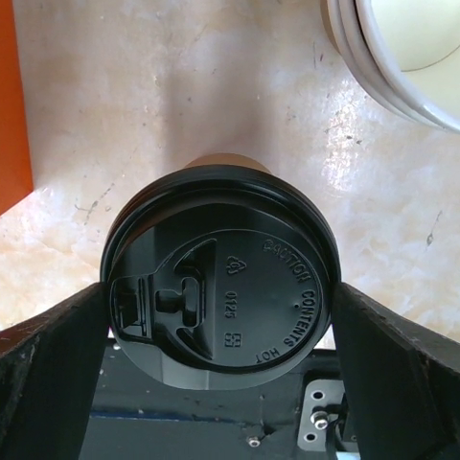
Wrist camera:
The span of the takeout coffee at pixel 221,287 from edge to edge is 7.6 centimetres.
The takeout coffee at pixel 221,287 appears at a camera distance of 13.4 centimetres.
